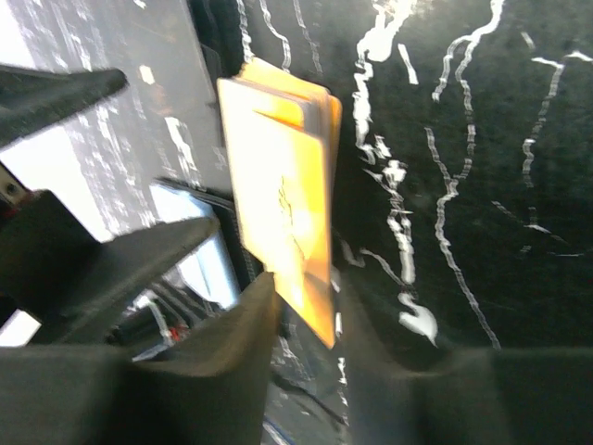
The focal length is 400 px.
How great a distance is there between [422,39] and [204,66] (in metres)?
0.104

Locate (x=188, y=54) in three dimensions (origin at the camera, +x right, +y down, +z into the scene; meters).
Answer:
(-0.048, -0.075, 0.182)

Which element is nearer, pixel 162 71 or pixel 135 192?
pixel 162 71

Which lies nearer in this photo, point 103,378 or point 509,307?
point 103,378

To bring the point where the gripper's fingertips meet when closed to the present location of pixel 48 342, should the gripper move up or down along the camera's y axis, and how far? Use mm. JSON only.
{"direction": "down", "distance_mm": 28}

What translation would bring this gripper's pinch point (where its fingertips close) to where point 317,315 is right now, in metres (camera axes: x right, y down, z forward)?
(0.005, 0.020, 0.025)

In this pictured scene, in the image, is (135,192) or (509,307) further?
(135,192)

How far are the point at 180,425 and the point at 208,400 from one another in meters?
0.015

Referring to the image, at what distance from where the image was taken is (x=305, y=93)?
14.3 centimetres

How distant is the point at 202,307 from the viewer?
0.418m

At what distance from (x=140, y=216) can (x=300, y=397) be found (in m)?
0.297

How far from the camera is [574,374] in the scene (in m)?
0.032

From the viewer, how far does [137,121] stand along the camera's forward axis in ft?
1.121

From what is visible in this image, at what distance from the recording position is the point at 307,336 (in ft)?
0.774

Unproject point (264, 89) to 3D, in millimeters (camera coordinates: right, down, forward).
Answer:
(-12, -49, 149)

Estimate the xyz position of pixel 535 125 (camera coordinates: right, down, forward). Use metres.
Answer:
(0.055, -0.022, 0.091)

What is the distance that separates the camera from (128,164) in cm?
43.2

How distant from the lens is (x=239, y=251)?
0.245m

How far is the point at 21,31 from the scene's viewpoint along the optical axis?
65.9cm

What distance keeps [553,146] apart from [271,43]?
4.33 inches

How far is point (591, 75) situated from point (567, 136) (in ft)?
0.043

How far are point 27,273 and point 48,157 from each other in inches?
25.79

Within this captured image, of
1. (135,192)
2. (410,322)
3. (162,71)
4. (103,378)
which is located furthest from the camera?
(135,192)

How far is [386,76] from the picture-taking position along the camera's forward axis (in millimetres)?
119

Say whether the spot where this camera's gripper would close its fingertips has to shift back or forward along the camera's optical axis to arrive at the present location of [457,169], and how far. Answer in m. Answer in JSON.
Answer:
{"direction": "back", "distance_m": 0.037}

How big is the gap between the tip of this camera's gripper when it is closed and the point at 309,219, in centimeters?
2.2

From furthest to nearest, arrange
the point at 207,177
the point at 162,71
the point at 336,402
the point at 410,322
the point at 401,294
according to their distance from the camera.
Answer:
the point at 207,177 > the point at 336,402 > the point at 162,71 > the point at 401,294 > the point at 410,322
